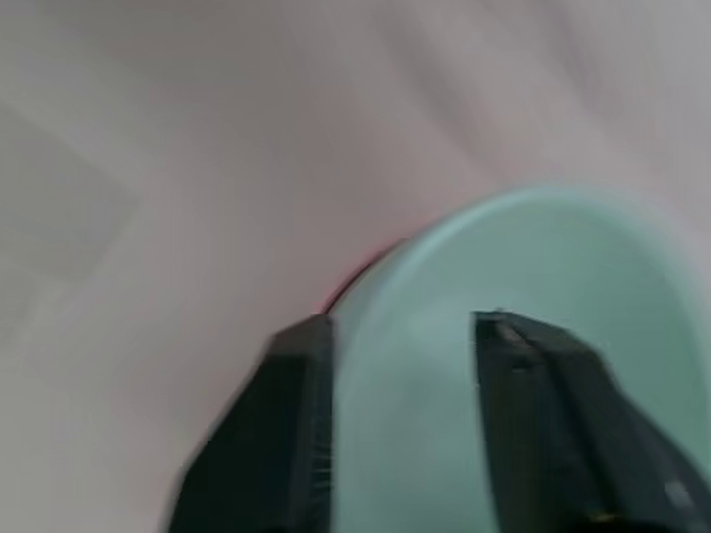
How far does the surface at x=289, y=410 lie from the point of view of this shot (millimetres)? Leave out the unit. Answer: 69
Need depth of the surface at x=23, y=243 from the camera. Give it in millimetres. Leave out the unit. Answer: 165
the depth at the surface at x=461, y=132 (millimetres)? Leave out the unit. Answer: 250
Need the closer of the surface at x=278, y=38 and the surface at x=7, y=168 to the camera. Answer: surface at x=7, y=168
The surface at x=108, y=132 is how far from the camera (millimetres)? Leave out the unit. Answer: 182
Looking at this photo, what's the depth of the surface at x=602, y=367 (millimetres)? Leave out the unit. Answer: 72
